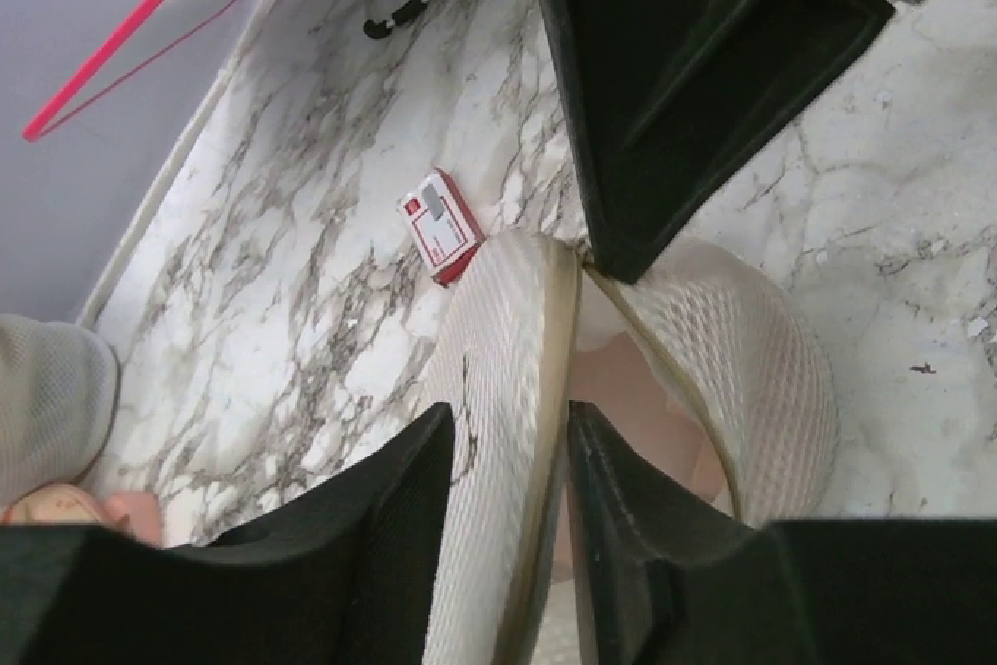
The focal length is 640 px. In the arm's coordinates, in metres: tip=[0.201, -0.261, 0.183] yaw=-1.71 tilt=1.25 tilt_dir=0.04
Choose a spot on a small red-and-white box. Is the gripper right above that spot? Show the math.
Small red-and-white box: at (445, 231)
Where the gripper would land: (699, 480)
Error right in the picture ≈ -0.137 m
Error up in the picture ≈ 0.154 m
Picture right, in the arm's axes = (cos(yaw), sin(yaw)) = (cos(-1.71), sin(-1.71)) = (-0.139, -0.990)
Picture up, in the arm's axes = (-sin(yaw), cos(yaw)) = (0.990, -0.139)
Move = error right · picture right + error up · picture up = -0.137 · (-0.139, -0.990) + 0.154 · (0.990, -0.139) = (0.172, 0.114) m
Goal = tip + move = (0.201, -0.261) + (0.172, 0.114) = (0.373, -0.147) m
Distance to move = √(0.172² + 0.114²) = 0.206 m
Lined up (within 0.02 m)? 0.206 ≥ 0.02, so no
